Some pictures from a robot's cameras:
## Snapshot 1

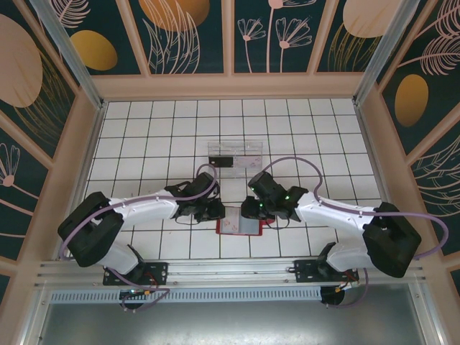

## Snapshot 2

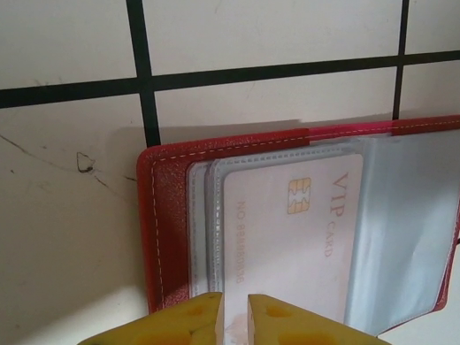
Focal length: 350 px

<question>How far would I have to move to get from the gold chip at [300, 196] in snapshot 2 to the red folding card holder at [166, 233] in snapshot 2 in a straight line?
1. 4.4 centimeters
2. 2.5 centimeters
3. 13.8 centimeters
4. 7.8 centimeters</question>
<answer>1</answer>
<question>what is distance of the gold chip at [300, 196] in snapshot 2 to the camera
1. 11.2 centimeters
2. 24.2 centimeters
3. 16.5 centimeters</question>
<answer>1</answer>
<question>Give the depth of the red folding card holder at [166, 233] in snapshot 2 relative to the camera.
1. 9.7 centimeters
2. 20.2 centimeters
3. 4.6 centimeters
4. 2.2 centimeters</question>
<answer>1</answer>
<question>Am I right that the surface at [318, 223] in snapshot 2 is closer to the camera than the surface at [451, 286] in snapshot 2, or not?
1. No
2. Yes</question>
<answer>2</answer>
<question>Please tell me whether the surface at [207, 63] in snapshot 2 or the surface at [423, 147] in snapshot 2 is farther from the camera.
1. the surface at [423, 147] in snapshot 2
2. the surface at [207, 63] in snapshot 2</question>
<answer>1</answer>
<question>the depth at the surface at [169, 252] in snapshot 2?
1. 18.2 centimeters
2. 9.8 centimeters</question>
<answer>2</answer>
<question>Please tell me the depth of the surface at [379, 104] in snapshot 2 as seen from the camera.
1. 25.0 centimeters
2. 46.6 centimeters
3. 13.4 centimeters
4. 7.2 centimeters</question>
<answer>3</answer>
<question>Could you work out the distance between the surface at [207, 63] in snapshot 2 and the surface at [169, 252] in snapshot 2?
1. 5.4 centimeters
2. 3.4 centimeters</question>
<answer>1</answer>
